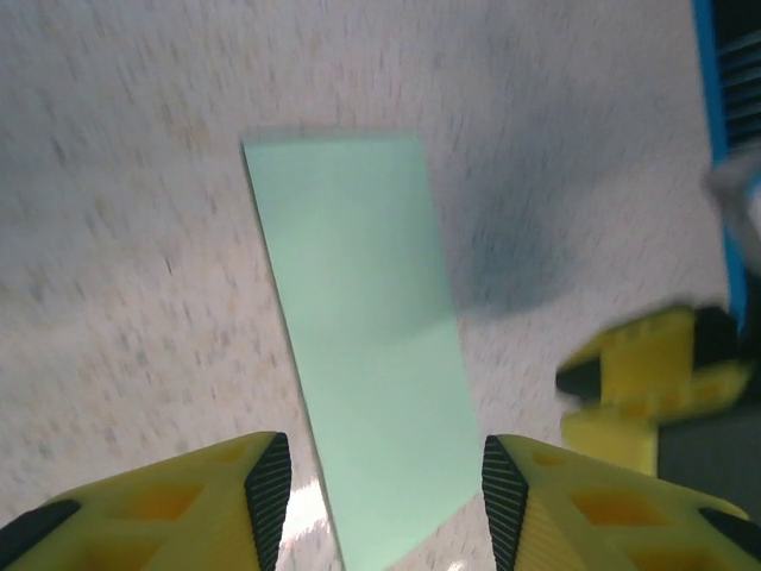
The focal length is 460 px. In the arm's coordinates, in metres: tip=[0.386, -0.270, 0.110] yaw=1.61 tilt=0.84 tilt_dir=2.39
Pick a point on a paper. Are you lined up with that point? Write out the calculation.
Paper: pixel (363, 344)
Going straight down, the gripper lands at: (221, 393)
Offset right in the image ~ 0.064 m
Offset up in the image ~ 0.017 m
Image right, in the arm's axes = (cos(yaw), sin(yaw)) = (cos(1.61), sin(1.61)) = (-0.039, 0.999)
Image up, in the arm's axes = (-sin(yaw), cos(yaw)) = (-0.999, -0.039)
Move = offset right * image right + offset up * image up = 0.064 * (-0.039, 0.999) + 0.017 * (-0.999, -0.039) = (-0.019, 0.063) m
New position = tip + move = (0.386, -0.270) + (-0.019, 0.063) = (0.367, -0.207) m
Length of the move = sqrt((-0.019)**2 + 0.063**2) = 0.066 m
Lined up (within 0.02 m)? 0.066 >= 0.02, so no
